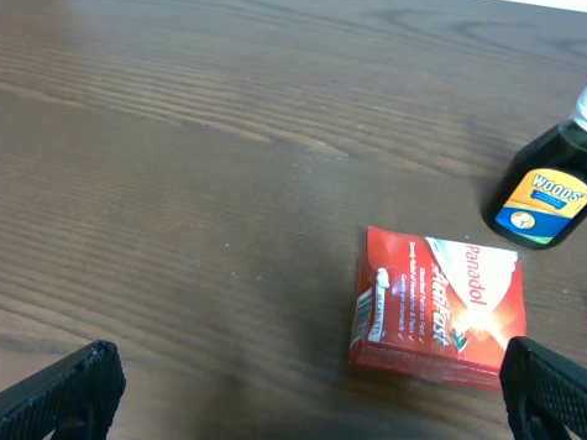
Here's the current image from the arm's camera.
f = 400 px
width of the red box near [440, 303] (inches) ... 3.3
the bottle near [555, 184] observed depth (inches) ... 8.7
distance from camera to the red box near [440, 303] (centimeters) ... 19.8
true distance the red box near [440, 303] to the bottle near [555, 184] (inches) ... 3.8
